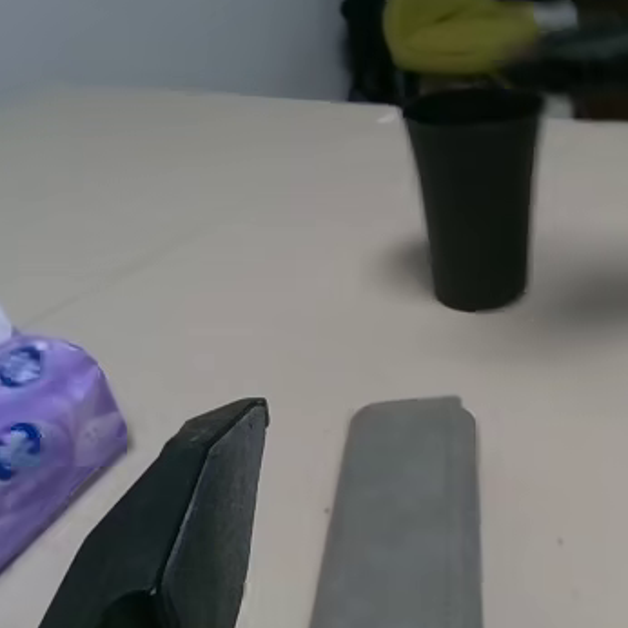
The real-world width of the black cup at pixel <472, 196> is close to 6.3 cm.
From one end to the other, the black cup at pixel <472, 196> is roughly 13.3 cm.
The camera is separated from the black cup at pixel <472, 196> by 38.6 cm.
